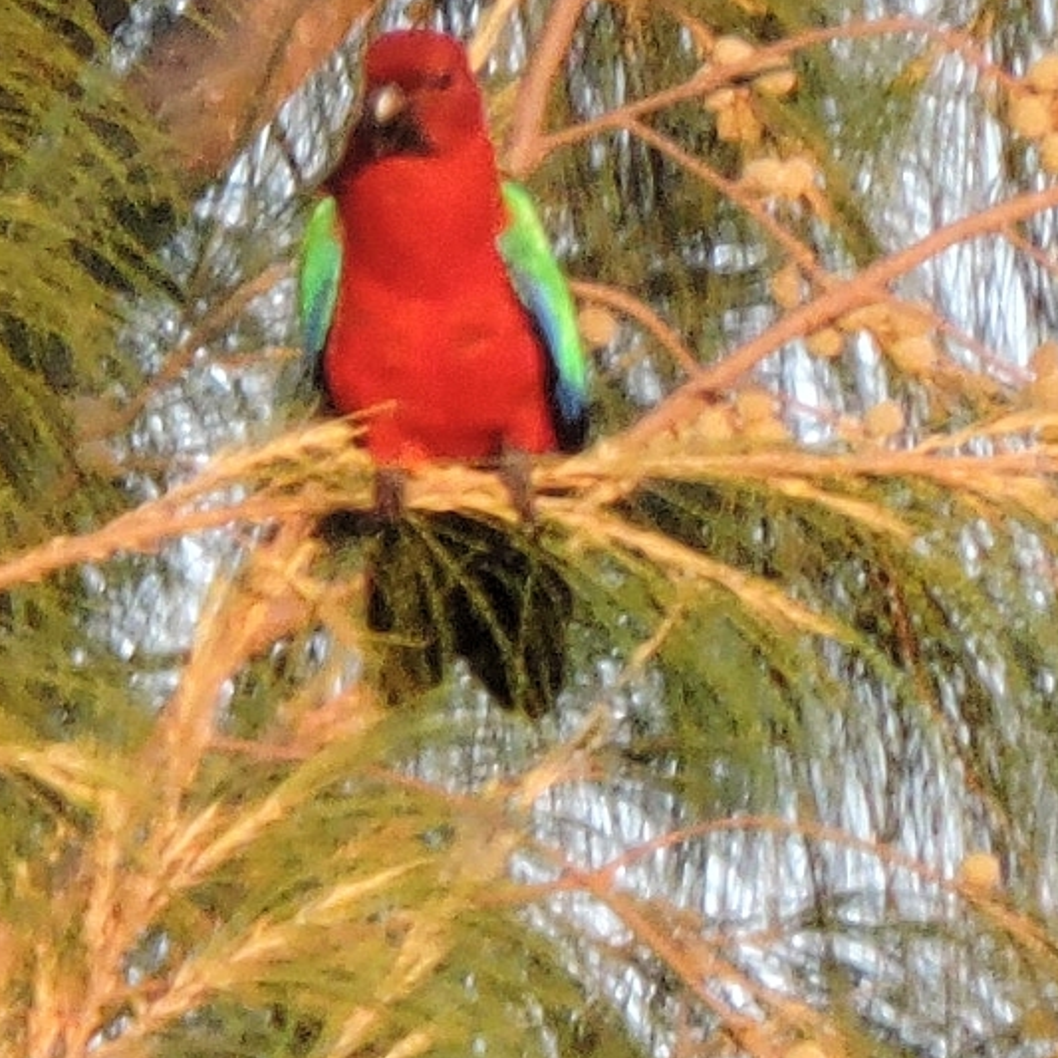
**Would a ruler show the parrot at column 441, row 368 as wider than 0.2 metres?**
No

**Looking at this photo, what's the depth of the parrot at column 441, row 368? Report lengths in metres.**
About 2.13 metres

